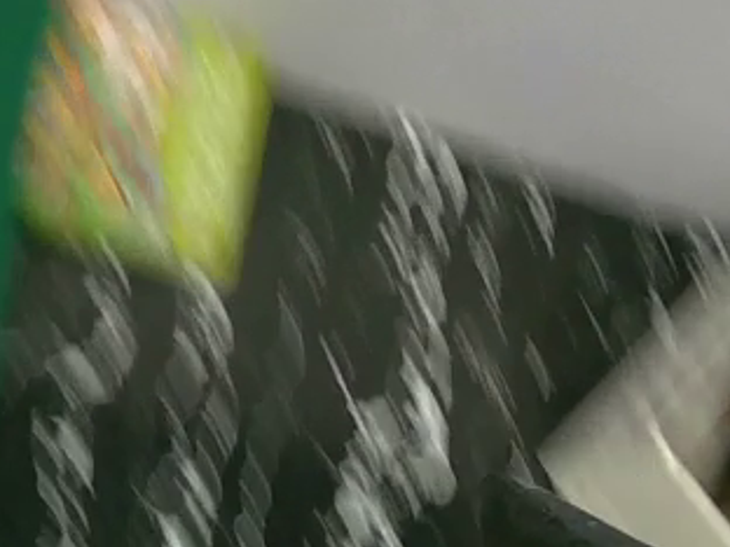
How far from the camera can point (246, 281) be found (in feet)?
1.622

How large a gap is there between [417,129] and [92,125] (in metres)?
0.208

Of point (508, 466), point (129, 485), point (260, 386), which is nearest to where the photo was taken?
point (129, 485)

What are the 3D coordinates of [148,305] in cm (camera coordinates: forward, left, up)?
(46.5, 11.2, -1.6)

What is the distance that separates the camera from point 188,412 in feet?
1.492

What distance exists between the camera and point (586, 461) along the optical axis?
0.514m

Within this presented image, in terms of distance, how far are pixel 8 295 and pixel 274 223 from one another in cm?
15.4

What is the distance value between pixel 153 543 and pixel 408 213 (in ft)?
0.808

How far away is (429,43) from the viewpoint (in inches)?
20.07

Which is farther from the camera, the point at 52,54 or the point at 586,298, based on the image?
the point at 586,298

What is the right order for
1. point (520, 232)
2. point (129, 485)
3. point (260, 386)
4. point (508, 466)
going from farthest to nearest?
point (520, 232) > point (508, 466) > point (260, 386) > point (129, 485)

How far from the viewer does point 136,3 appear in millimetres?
489

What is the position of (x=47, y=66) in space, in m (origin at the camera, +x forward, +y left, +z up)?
(0.444, 0.156, 0.102)

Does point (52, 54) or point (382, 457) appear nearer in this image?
point (52, 54)

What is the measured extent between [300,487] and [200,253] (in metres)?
0.132

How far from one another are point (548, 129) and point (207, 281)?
0.755 ft

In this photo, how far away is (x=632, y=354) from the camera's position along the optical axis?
0.595m

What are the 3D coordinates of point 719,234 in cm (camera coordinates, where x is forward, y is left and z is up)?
(66.3, -23.7, 2.4)

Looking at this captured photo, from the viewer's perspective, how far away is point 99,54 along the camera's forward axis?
47.1 centimetres

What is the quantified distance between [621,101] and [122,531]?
1.184 ft

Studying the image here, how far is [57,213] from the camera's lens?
436mm

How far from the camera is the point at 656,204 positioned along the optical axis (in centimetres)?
64.6
